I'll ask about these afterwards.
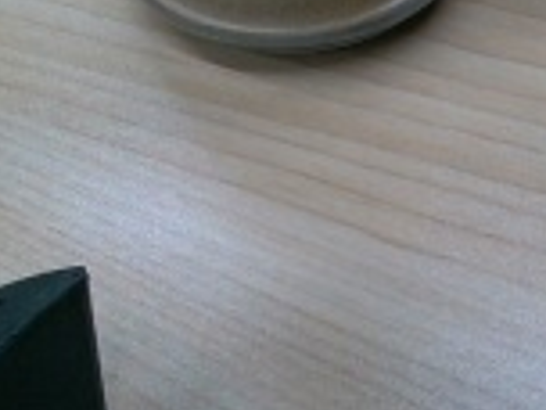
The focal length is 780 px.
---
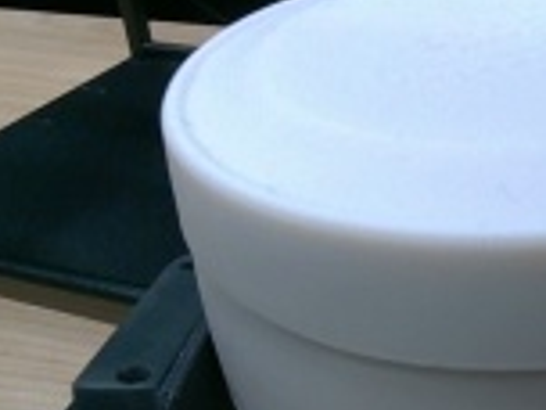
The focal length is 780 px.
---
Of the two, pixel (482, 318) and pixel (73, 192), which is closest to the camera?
pixel (482, 318)

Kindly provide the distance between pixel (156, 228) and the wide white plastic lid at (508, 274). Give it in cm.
~22.2cm

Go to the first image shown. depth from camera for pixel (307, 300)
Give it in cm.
~12.1cm

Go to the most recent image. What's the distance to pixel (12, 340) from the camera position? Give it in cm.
~24.4cm

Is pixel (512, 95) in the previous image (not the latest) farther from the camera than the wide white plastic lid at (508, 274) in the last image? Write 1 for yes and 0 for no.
1

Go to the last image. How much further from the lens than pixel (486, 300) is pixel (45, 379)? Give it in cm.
~17.5cm

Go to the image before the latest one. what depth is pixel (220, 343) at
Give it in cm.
~11.8cm

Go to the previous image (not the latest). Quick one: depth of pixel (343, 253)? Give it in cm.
~12.5cm

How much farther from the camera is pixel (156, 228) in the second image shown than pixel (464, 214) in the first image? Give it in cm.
13.6cm

